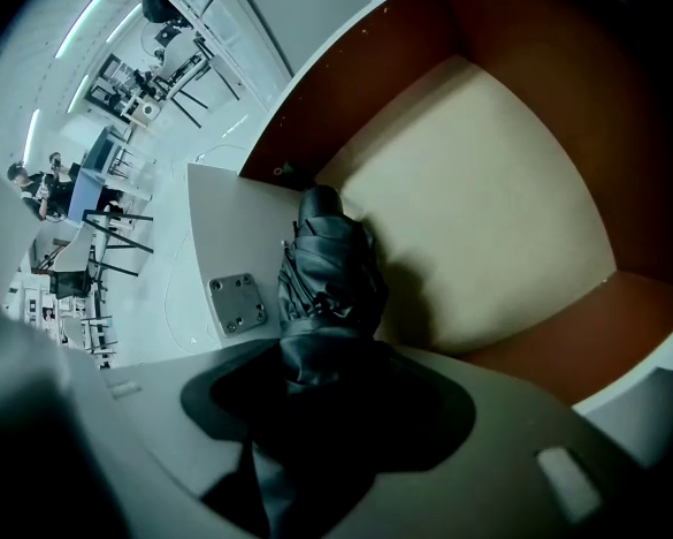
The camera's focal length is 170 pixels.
Q1. Estimate the camera's range to the spot at [212, 311].
A1. Approximately 4in.

Q2. closest to cam between the spot at [229, 224] and the spot at [288, 213]?
A2. The spot at [229, 224].

Q3. camera to the spot at [472, 358] distance pls
A3. Approximately 5in.

Q4. Estimate the distance from the camera to the spot at [304, 153].
A4. Approximately 7in.

Q5. Is the spot at [289, 224] in front of the spot at [450, 238], as seen from the camera? Yes or no?
A5. No.

Q6. how far apart the spot at [304, 153] and the spot at [229, 224]
A6. Approximately 5in.

